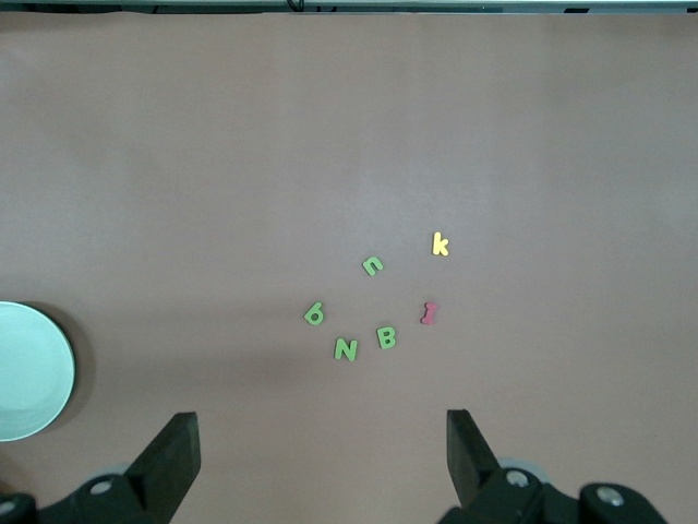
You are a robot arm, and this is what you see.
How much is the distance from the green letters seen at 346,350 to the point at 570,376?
About 13.8 in.
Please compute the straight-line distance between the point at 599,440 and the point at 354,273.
About 18.2 in.
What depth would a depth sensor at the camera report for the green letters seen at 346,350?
About 24.8 in.
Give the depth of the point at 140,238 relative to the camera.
About 24.3 in.
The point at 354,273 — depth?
About 24.8 in.
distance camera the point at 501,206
About 25.0 in.
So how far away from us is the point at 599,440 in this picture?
About 25.7 in.
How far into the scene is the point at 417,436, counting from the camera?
About 25.3 in.
